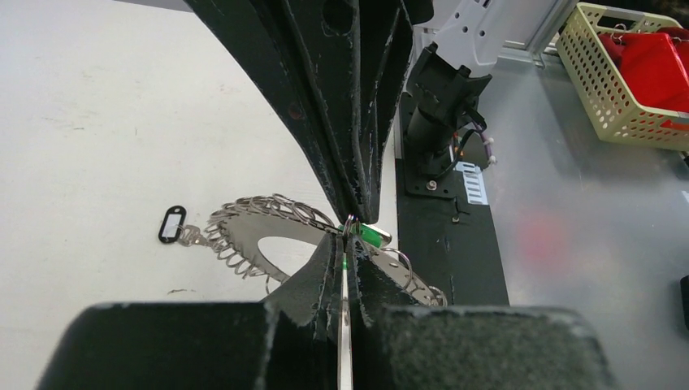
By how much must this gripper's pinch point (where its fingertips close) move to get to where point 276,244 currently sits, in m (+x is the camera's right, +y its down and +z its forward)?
(-0.078, 0.033, 0.239)

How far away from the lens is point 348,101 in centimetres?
10.3

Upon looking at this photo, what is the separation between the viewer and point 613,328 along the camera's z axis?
0.395 m

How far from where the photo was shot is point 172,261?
14.29 inches

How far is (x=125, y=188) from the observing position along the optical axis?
0.402 m

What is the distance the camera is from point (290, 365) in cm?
4.2

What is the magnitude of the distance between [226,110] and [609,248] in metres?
0.551

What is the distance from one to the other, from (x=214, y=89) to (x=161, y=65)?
0.316ft

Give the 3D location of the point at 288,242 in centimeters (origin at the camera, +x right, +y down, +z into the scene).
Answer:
(-6.6, 4.9, 39.2)

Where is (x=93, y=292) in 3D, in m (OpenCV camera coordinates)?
(-0.246, 0.090, 0.335)

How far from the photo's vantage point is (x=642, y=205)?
0.513 m

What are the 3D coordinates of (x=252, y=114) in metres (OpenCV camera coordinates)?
(-0.135, -0.119, 0.494)

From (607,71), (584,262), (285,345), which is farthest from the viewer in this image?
(607,71)

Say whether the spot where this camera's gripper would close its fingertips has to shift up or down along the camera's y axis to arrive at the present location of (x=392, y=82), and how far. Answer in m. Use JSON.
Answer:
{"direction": "up", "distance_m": 0.062}

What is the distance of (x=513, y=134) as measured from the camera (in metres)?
0.560

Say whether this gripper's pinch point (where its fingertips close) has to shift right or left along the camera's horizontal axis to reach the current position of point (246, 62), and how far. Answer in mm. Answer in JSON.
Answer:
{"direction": "left", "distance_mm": 28}

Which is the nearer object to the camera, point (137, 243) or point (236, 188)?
point (137, 243)

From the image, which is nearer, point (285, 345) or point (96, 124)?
point (285, 345)

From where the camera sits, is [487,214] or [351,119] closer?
[351,119]

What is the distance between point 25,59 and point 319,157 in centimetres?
60.9

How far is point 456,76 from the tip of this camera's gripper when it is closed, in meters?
0.300

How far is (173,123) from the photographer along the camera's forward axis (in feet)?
1.528

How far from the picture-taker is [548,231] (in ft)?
1.522

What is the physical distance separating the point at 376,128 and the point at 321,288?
0.223 feet

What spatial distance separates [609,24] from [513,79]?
239mm

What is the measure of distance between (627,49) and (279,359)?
2.531ft

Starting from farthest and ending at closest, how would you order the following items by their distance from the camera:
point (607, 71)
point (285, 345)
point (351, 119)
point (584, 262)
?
point (607, 71) > point (584, 262) > point (351, 119) > point (285, 345)
